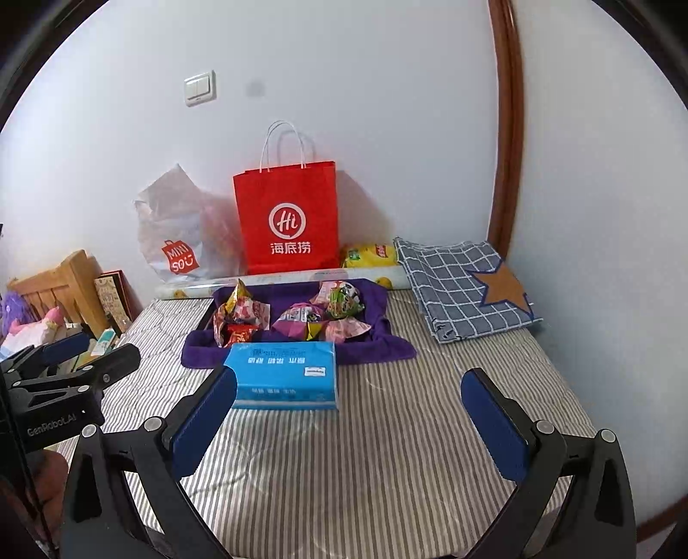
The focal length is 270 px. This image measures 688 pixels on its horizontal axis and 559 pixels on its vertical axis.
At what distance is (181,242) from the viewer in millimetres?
521

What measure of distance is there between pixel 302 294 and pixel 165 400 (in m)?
0.35

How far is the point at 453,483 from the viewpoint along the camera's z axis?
0.23 metres

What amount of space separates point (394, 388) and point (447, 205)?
527mm

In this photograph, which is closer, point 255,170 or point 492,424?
point 492,424

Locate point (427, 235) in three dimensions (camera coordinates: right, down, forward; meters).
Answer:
(0.221, -0.162, 0.714)

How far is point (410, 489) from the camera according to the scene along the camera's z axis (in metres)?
0.23

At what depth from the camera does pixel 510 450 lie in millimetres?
64

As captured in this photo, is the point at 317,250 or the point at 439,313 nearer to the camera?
the point at 439,313

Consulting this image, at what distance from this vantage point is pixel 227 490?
0.22m

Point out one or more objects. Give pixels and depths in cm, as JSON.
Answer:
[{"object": "yellow packet", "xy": [370, 256], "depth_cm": 64.7}, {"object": "blue tissue pack", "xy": [286, 374], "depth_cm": 31.3}, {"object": "red paper bag", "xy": [286, 217], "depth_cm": 55.5}, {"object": "checked cloth", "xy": [456, 284], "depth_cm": 54.6}, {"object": "purple cloth", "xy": [387, 350], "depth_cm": 40.5}]

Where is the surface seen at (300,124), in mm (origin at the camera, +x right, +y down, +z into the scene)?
(-116, -402, 535)

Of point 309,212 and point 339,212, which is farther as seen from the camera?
point 339,212

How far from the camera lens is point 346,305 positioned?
45.3 cm

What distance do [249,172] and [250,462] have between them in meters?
0.59

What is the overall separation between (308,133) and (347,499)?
2.277 ft

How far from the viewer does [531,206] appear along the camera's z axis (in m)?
0.53

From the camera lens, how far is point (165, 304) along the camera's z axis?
1.830 ft
